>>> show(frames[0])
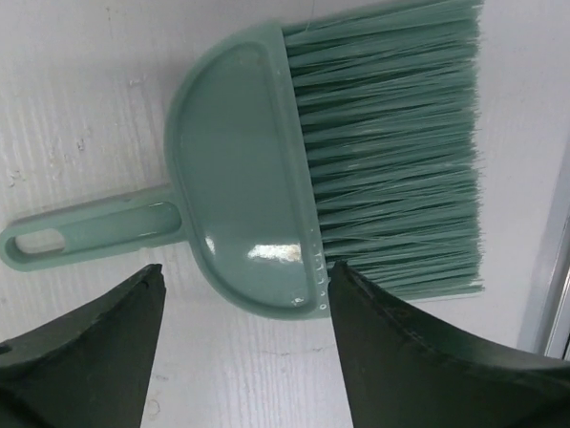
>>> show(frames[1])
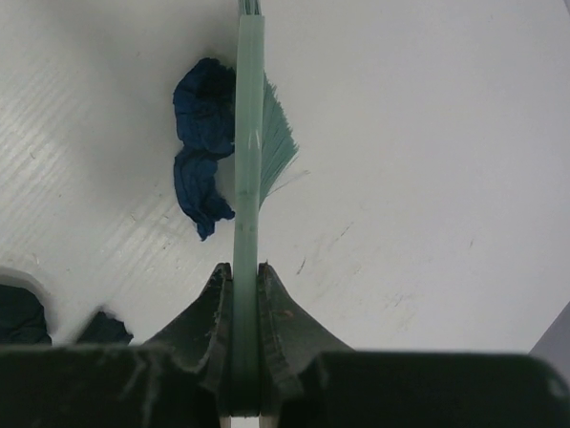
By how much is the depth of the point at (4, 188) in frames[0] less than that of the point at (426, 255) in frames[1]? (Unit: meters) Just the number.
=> 0.186
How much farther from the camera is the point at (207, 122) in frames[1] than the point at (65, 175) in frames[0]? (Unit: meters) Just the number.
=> 0.065
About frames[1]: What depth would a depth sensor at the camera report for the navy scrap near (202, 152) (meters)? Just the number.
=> 0.235
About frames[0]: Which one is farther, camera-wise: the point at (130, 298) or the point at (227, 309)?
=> point at (227, 309)
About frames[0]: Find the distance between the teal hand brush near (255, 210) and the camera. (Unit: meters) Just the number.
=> 0.169
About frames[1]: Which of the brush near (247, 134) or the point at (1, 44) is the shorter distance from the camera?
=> brush near (247, 134)
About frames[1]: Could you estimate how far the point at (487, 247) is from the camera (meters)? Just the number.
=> 0.372
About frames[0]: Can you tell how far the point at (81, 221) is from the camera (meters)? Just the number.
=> 0.165
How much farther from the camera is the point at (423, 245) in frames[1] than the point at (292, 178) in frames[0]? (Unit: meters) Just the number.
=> 0.175
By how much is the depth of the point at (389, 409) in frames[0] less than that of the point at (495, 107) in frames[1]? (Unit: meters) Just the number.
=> 0.246
